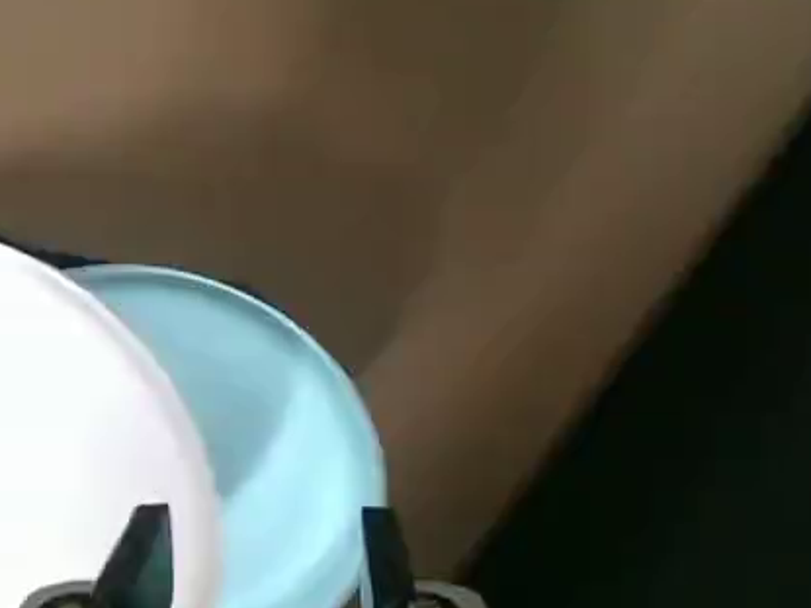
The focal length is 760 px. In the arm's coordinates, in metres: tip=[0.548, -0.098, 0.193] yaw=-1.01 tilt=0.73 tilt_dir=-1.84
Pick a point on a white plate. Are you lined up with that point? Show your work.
White plate: pixel (6, 446)
Spot straight below the gripper: (144, 346)
Gap right in the picture: about -0.041 m
Gap up in the picture: about -0.035 m
Picture right, in the arm's axes = (cos(yaw), sin(yaw)) = (cos(-1.01), sin(-1.01)) = (0.532, -0.847)
Picture up, in the arm's axes = (-sin(yaw), cos(yaw)) = (0.847, 0.532)
Move = gap right * picture right + gap up * picture up = -0.041 * (0.532, -0.847) + (-0.035) * (0.847, 0.532) = (-0.051, 0.016) m
New position = tip + move = (0.548, -0.098) + (-0.051, 0.016) = (0.497, -0.082) m
Distance to move = sqrt((-0.051)^2 + 0.016^2) = 0.053 m
Lined up (within 0.02 m)? 0.053 >= 0.02, so no
